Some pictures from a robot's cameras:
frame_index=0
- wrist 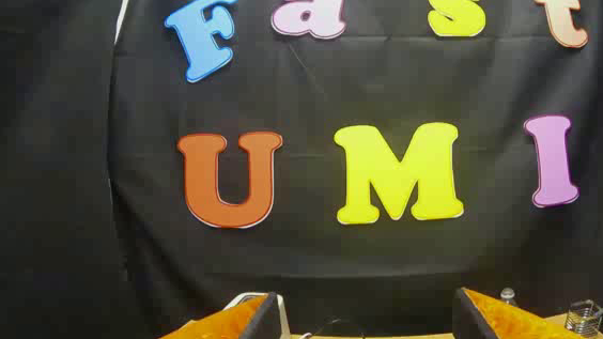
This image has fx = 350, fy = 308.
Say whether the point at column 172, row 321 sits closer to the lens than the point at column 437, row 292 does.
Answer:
no
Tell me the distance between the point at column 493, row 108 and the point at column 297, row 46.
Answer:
22.7 inches
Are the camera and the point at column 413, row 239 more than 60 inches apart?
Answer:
no
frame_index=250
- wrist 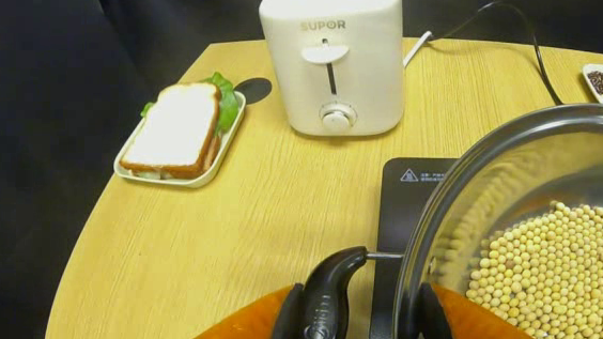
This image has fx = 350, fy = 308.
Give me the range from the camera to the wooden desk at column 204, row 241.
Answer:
11.8 inches
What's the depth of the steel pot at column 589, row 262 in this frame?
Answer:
5.8 inches
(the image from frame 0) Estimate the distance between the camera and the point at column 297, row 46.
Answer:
35.4 inches
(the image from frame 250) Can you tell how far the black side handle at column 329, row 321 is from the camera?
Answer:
4.8 inches
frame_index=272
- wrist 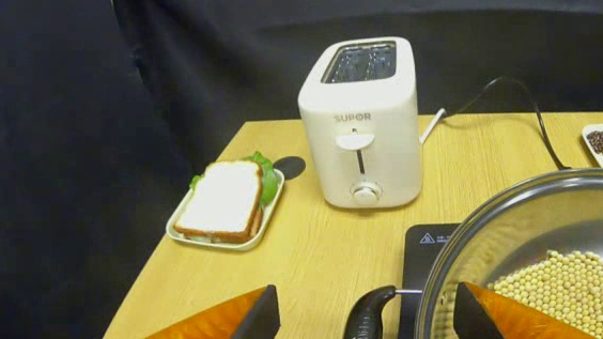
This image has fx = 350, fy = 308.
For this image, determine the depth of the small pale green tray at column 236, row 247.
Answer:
15.1 inches
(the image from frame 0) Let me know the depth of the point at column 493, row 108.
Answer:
31.4 inches
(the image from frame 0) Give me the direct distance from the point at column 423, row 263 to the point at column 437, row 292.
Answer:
4.2 inches
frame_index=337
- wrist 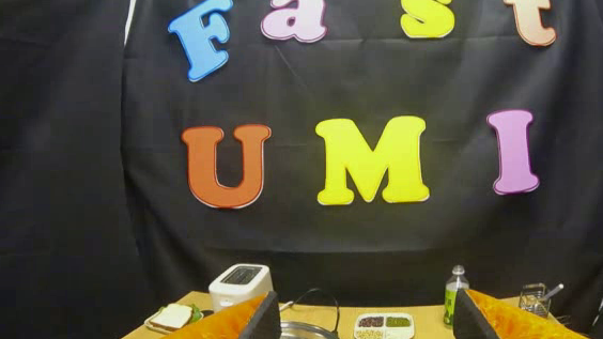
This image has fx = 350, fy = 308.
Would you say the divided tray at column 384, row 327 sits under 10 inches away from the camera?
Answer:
no
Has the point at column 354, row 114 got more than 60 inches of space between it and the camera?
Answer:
no
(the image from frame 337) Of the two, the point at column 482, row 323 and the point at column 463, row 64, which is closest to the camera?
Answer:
the point at column 482, row 323
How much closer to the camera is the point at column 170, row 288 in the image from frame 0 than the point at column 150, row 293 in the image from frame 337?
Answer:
7.8 inches
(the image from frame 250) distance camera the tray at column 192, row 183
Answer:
13.1 inches
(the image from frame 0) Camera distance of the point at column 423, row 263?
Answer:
32.6 inches
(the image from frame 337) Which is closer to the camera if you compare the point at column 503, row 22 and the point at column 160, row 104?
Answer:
the point at column 503, row 22
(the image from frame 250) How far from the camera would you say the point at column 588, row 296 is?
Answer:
5.3 inches
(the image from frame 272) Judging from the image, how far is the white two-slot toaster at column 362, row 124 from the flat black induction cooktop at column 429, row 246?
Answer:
5.7 inches
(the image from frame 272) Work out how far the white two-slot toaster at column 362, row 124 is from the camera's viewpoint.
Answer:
12.6 inches
